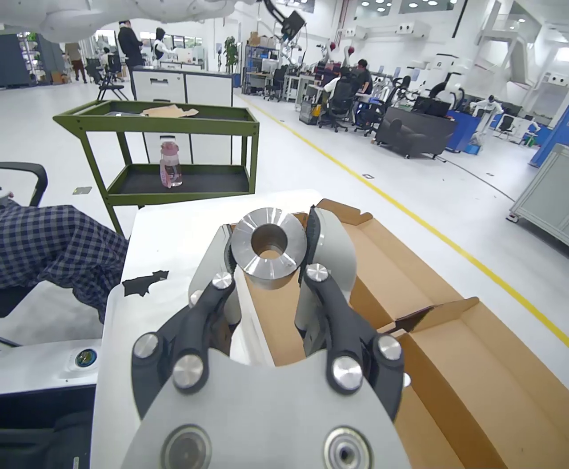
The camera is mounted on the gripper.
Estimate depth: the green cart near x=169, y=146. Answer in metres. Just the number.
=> 0.979
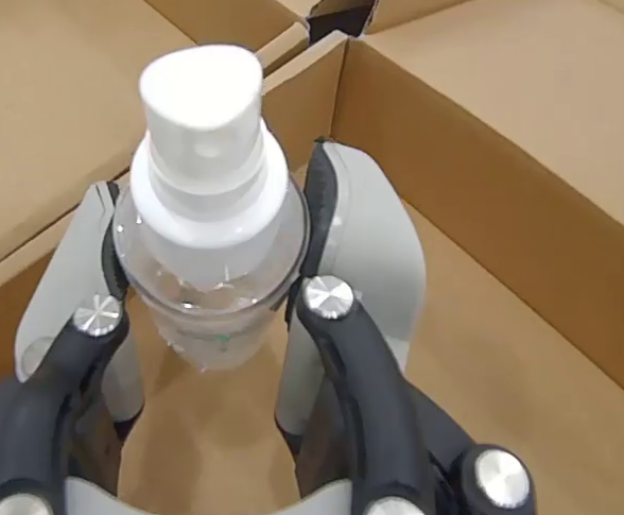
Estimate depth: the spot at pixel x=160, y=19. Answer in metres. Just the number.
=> 0.283
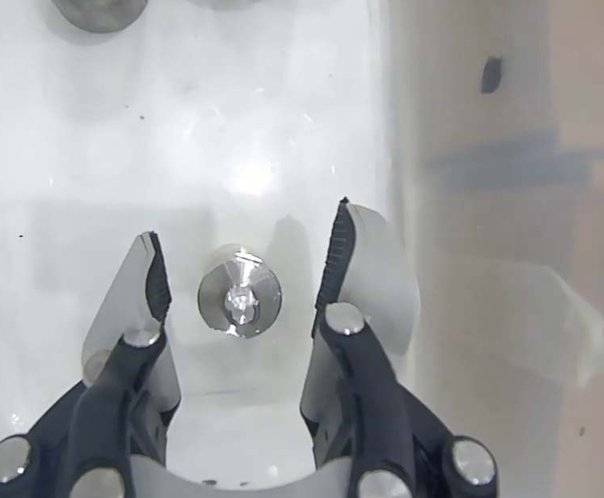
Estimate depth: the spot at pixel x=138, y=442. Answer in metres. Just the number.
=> 0.067
